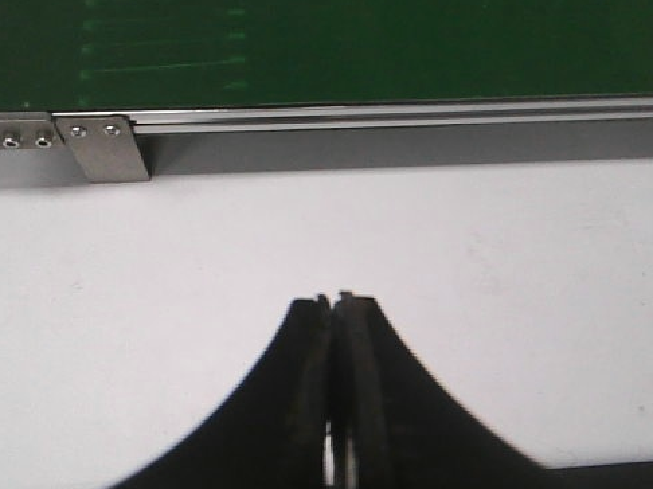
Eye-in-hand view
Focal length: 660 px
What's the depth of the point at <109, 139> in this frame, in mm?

~329 millimetres

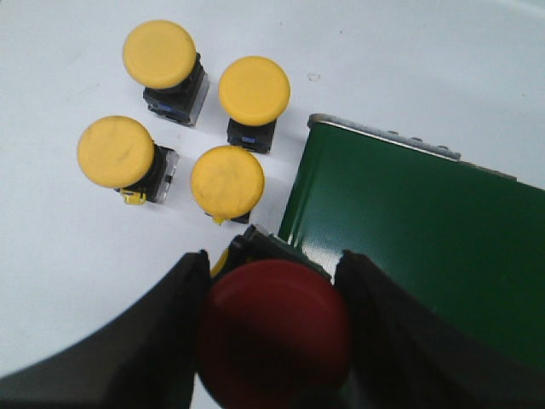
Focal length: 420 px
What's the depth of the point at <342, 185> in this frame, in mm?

~223 millimetres

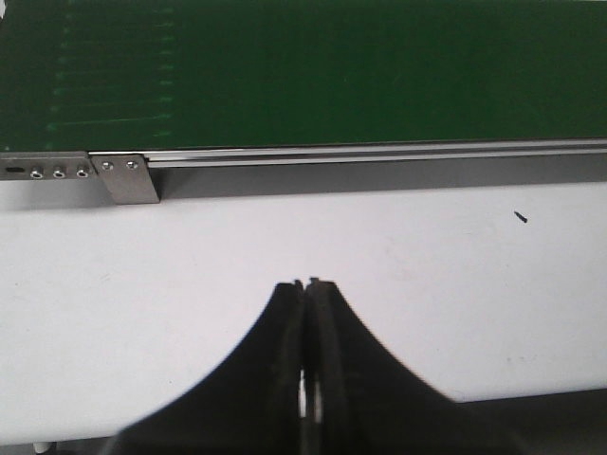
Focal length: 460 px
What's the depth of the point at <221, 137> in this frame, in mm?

~326 millimetres

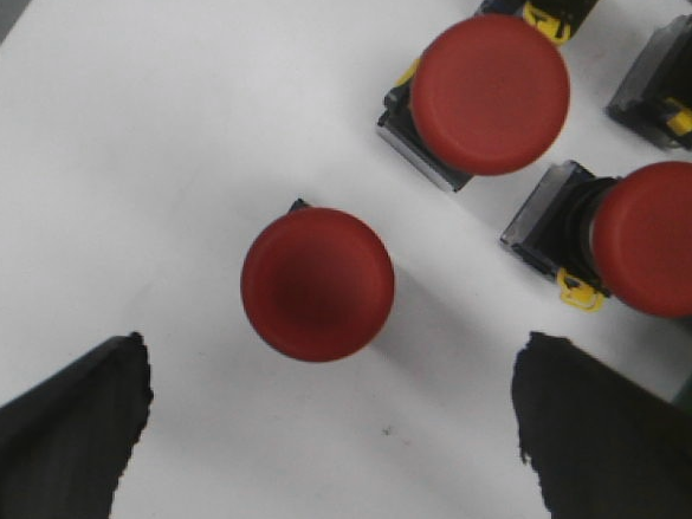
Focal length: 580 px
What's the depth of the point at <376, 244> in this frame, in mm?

~144 millimetres

